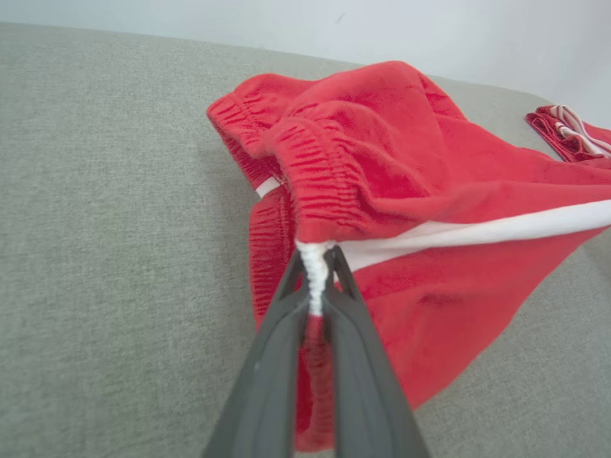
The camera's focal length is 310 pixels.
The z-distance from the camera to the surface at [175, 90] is 8.6 in.
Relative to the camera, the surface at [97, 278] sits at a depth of 5.2 in.
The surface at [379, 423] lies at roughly 2.1 in from the camera.
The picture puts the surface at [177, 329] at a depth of 5.1 in.
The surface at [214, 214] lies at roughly 6.4 in from the camera.
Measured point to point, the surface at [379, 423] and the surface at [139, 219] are 5.5 in apart.
